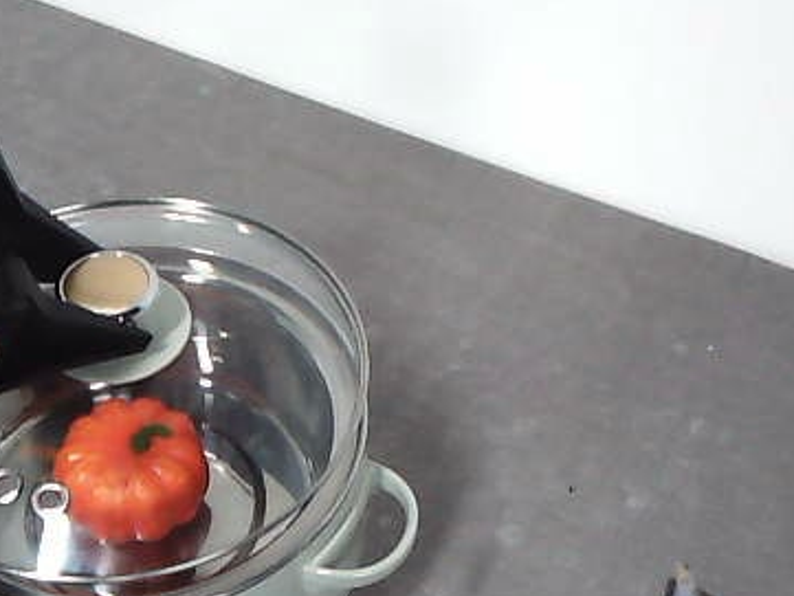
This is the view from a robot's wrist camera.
- the pumpkin @ column 130, row 465 - width: 79 millimetres
